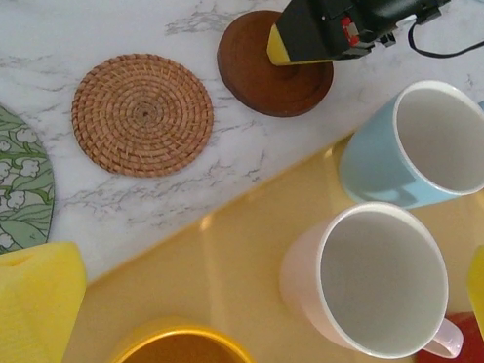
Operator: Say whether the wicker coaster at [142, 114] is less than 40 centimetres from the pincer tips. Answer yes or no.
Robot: Yes.
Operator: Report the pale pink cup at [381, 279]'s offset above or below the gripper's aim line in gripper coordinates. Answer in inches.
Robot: For the arm to point straight at the pale pink cup at [381, 279], its up/down shift in the gripper's own frame is 5.3 inches down.
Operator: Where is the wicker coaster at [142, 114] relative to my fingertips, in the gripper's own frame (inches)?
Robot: In the tool frame, the offset from the fingertips to the wicker coaster at [142, 114] is 4.2 inches to the left, 2.1 inches down and 8.0 inches forward.
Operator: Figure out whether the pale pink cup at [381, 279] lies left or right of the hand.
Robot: It's right for the pale pink cup at [381, 279].
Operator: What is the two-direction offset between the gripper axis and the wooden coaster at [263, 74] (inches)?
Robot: The alignment correction needed for the wooden coaster at [263, 74] in the end effector's frame is 0.5 inches to the left and 1.6 inches down.
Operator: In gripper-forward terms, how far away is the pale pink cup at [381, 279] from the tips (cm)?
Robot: 11.4 centimetres forward.
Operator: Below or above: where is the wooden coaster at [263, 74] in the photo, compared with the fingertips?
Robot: The wooden coaster at [263, 74] appears above the fingertips in the photo.
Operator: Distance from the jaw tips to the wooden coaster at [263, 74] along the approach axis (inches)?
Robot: About 10.2 inches.
